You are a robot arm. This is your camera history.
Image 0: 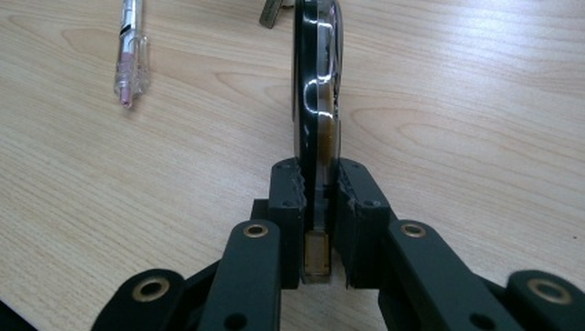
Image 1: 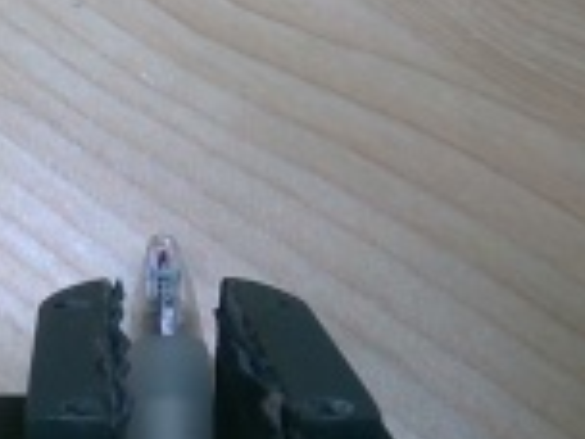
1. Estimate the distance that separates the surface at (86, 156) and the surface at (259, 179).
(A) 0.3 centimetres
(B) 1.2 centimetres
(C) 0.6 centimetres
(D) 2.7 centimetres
(D)
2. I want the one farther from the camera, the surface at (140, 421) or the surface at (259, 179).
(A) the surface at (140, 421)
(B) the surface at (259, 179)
(B)
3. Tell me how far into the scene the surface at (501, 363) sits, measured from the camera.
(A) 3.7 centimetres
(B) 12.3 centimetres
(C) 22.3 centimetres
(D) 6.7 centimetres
(B)
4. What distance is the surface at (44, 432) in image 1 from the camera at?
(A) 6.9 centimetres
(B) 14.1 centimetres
(A)
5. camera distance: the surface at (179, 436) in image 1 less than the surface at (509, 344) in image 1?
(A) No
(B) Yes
(B)
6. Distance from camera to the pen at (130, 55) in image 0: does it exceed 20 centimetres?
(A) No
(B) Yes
(A)
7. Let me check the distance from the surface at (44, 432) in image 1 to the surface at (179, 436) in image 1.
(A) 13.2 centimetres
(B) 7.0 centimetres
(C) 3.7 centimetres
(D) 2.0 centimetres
(D)
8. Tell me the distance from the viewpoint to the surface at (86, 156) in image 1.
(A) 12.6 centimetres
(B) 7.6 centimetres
(A)
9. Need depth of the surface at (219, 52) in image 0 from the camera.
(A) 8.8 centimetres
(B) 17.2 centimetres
(B)
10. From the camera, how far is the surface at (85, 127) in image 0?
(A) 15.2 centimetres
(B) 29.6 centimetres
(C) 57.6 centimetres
(A)
